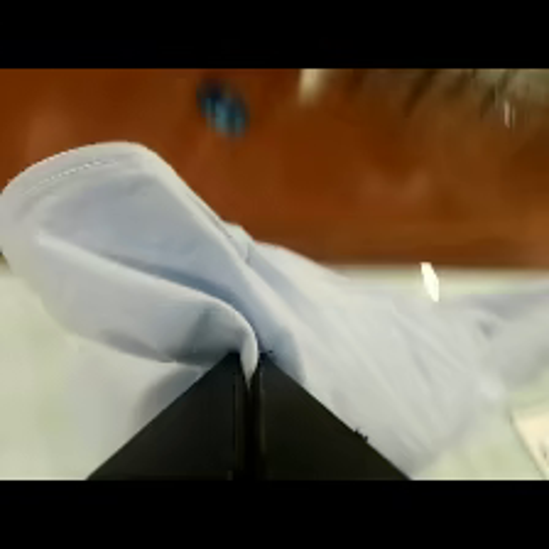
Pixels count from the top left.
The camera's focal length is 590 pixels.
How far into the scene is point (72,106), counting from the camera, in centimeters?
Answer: It's 80.3 centimeters away.
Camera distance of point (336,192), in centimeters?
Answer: Depth: 97.2 centimeters.
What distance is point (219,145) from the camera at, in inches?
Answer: I'd estimate 36.5 inches.
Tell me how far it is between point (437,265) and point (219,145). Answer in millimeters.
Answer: Close to 414 millimeters.
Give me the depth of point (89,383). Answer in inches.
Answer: Approximately 23.9 inches.
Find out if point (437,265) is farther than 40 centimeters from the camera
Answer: yes
